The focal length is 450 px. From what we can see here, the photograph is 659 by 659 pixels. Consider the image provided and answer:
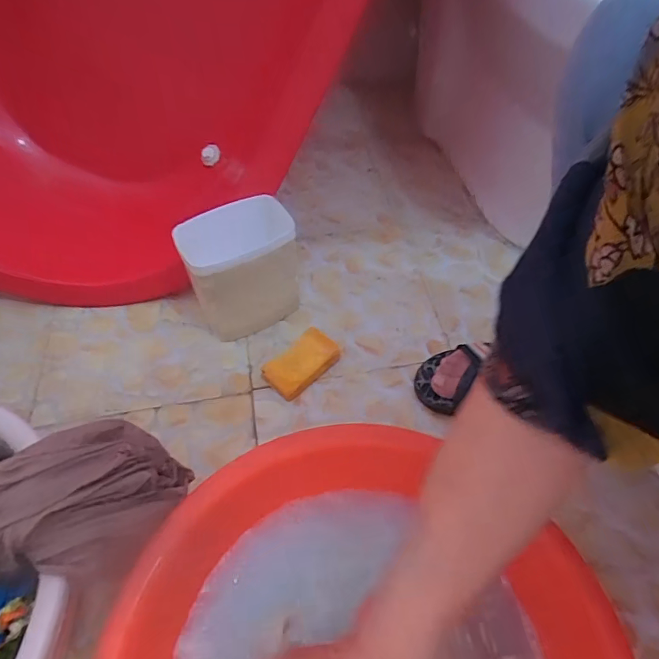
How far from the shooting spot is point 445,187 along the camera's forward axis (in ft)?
3.117

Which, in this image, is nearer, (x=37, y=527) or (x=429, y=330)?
(x=37, y=527)

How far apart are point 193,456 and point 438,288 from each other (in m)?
0.451

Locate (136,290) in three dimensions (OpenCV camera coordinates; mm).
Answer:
(-305, -62, 718)

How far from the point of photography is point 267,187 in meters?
1.012

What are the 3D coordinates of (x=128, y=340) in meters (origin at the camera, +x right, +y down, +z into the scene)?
(-0.299, 0.016, 0.678)

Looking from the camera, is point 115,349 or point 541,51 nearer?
point 115,349

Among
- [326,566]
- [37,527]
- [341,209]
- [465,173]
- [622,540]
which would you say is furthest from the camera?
[465,173]

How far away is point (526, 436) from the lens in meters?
0.273

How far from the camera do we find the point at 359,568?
0.449 metres

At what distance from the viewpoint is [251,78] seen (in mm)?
587

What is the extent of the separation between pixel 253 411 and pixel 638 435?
1.495 ft

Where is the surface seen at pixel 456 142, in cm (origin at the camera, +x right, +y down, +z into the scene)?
(26.4, -38.7, 94.1)

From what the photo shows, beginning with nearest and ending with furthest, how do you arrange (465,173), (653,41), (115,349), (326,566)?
(653,41) → (326,566) → (115,349) → (465,173)

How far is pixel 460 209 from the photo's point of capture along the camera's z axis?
2.818ft

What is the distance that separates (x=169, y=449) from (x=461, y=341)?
17.22 inches

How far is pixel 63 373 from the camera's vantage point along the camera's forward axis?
25.83 inches

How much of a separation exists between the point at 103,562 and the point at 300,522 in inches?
7.13

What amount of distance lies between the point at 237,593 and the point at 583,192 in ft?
1.452

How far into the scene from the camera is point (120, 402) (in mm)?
620

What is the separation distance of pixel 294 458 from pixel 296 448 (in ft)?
0.034

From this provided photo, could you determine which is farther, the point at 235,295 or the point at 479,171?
the point at 479,171

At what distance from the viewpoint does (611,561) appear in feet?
1.678
